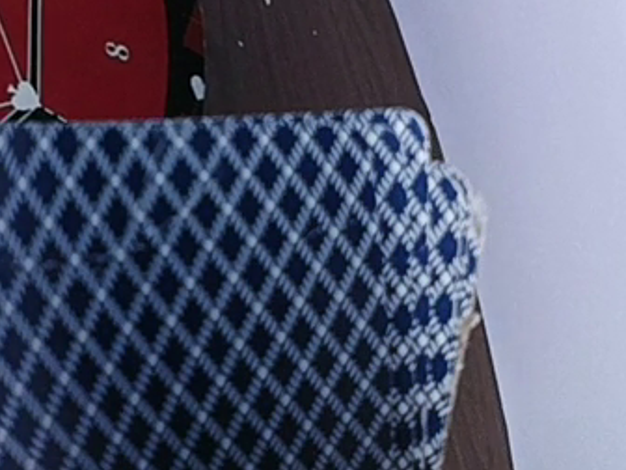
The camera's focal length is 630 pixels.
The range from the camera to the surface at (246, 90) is 38.3 cm.
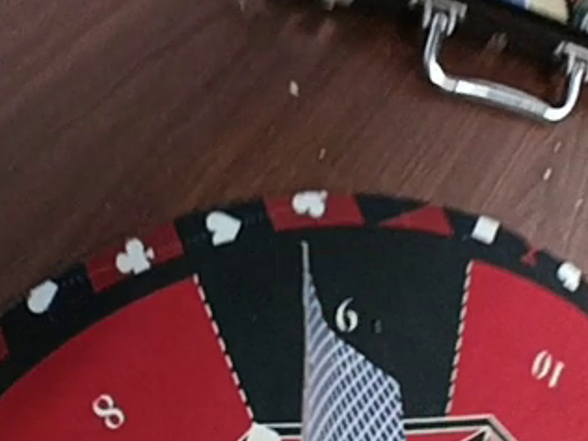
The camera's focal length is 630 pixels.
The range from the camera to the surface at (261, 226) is 27.6 cm.
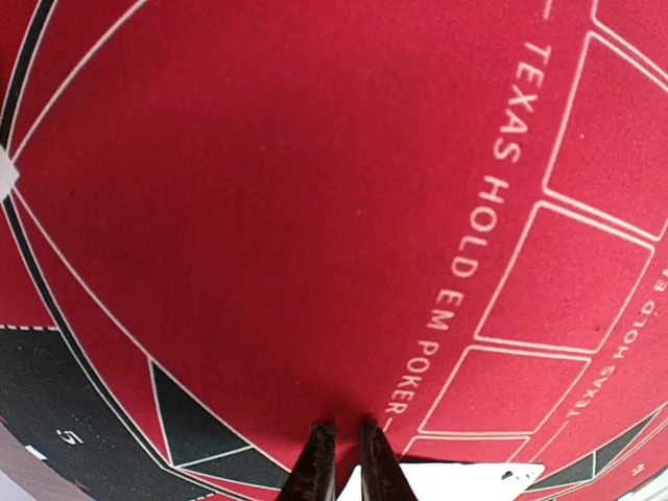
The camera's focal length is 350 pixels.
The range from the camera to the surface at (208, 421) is 9.0 cm.
